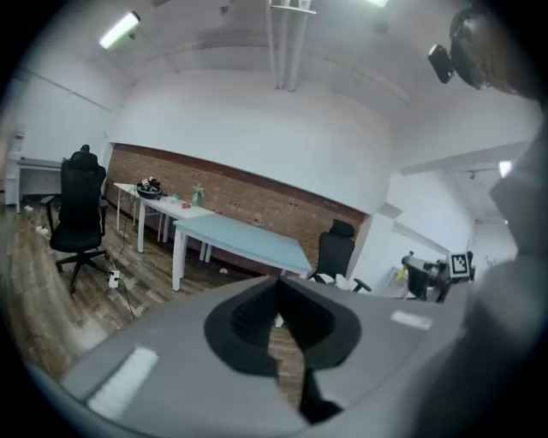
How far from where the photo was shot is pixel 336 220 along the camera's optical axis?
1342 millimetres

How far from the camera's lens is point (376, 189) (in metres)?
1.517

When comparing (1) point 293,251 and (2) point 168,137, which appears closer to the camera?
(1) point 293,251

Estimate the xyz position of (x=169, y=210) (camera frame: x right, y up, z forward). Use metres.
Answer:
(-1.122, 0.078, 1.143)

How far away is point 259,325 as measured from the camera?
76 millimetres

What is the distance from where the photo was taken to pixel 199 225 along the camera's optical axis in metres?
1.054

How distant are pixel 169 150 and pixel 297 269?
2.281 m

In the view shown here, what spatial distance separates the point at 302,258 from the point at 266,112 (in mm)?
1799

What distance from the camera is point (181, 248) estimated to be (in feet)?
3.252

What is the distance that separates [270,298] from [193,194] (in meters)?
1.892

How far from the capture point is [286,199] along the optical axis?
5.524 feet

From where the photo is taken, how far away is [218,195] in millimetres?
1679

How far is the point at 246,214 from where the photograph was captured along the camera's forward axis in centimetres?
170.7

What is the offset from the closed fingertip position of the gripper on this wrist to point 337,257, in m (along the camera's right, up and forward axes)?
(0.684, -0.399, 1.214)

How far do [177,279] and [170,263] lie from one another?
1.875 ft

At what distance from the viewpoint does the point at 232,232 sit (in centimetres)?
121.5

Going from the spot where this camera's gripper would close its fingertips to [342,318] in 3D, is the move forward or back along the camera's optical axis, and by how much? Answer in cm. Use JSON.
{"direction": "back", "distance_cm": 6.1}

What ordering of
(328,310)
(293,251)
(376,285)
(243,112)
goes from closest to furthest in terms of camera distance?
1. (328,310)
2. (293,251)
3. (243,112)
4. (376,285)

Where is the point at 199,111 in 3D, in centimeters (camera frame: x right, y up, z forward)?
(-108.9, 153.1, 139.8)

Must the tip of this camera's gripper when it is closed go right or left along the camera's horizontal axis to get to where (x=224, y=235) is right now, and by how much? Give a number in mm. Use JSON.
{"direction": "left", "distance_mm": 442}

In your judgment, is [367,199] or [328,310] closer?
[328,310]

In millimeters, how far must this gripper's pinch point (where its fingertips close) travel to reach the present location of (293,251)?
1168

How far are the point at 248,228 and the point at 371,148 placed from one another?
78.65 inches

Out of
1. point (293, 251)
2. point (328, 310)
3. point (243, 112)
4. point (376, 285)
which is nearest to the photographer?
point (328, 310)

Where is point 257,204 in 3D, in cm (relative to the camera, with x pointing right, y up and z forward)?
(-24.0, 16.6, 169.3)

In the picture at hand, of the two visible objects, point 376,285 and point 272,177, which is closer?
point 272,177

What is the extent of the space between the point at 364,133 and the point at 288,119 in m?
1.093
